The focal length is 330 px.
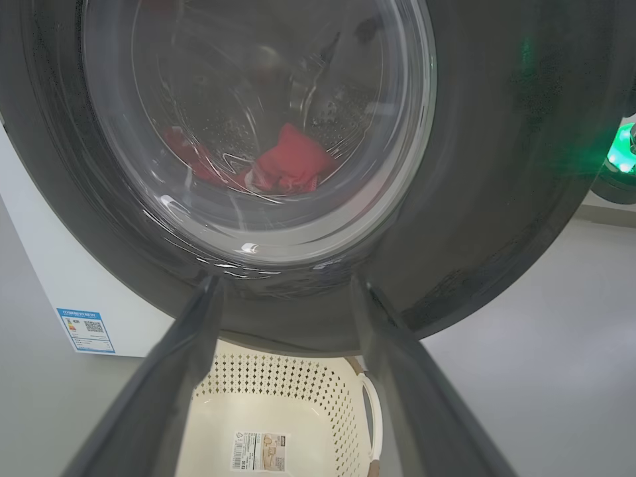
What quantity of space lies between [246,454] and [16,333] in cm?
50.2

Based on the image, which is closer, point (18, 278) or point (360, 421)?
point (360, 421)

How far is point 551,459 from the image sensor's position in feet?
1.795

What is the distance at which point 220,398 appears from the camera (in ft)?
1.750

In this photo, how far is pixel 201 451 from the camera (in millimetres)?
468

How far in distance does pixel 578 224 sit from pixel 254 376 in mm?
1278

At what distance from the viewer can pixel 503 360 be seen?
69.7 cm

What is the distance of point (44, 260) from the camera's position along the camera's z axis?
1.326 ft

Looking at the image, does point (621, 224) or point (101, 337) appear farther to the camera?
point (621, 224)

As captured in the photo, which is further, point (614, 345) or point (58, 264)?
point (614, 345)

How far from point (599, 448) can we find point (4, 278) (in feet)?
4.026

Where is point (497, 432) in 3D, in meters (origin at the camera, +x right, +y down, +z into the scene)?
(0.299, 0.324, 0.566)

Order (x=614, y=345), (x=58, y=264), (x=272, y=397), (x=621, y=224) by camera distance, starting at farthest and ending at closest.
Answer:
(x=621, y=224), (x=614, y=345), (x=272, y=397), (x=58, y=264)

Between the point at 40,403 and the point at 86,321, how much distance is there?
0.509ft

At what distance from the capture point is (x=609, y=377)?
0.700 m

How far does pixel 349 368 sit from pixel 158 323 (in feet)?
0.999

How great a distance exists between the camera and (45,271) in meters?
0.416

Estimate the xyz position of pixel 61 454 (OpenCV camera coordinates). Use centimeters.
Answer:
(-37.0, 31.6, 42.6)

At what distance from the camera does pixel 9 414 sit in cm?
45.5

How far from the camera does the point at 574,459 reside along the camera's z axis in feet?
1.812

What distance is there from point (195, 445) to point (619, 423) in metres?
0.755

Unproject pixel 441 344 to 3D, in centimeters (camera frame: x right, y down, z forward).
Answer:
(25.3, 22.0, 69.8)

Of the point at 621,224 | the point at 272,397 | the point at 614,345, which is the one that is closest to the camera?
the point at 272,397
